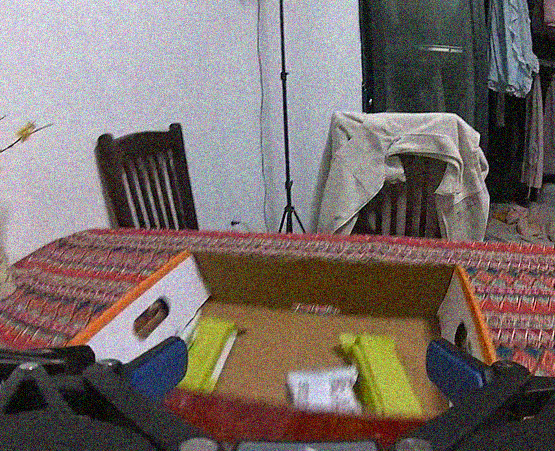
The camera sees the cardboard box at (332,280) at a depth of 41.3 centimeters.
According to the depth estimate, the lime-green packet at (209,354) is 33.1 centimeters from the camera.
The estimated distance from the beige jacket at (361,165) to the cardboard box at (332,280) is 80.1 centimeters.
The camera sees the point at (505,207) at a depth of 294.6 centimeters.
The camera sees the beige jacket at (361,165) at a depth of 114.4 centimeters.
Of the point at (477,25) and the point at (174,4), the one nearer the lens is the point at (174,4).
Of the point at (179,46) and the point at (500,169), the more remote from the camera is the point at (500,169).
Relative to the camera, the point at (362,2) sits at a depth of 167.0 centimeters.
